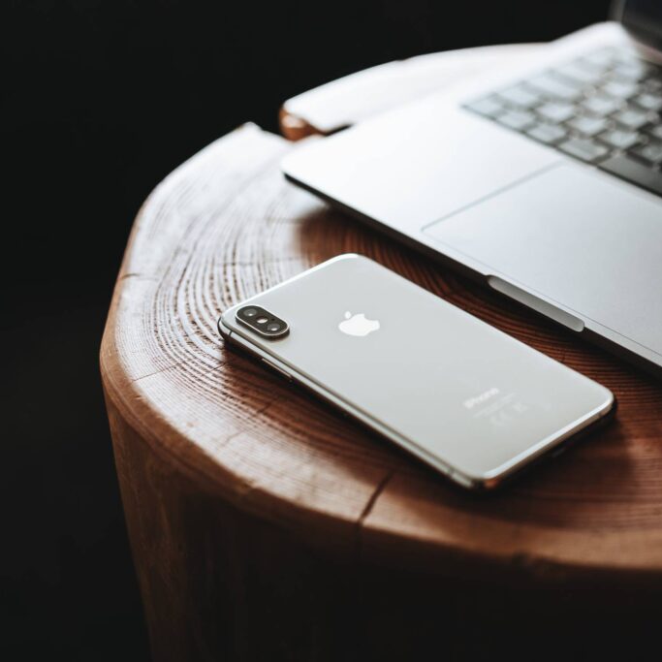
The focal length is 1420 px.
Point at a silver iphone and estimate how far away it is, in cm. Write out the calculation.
Pixel: (417, 368)
Edges: (247, 299), (575, 433)
Size in the image = √((575 − 247)² + (433 − 299)²) = 354 px
Real size ≈ 12.8 cm
Distance from the camera = focal length × real size ÷ size in the image = 1420 × 12.8 ÷ 354 = 51.3 cm
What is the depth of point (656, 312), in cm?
54.4
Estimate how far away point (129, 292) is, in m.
0.597
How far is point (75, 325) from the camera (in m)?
0.761
